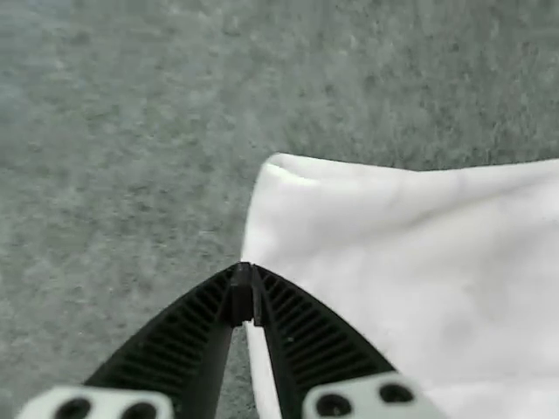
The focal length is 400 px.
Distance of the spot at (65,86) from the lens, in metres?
Maybe 0.151 m.
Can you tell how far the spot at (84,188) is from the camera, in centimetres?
Looks like 16.0 cm.
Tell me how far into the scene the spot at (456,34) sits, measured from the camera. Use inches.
About 6.3 in from the camera.
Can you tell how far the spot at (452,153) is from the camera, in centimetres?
Estimated at 16.9 cm.
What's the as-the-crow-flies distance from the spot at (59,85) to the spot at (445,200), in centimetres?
Best guess: 15.6 cm.
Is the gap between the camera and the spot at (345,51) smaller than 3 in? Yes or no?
no
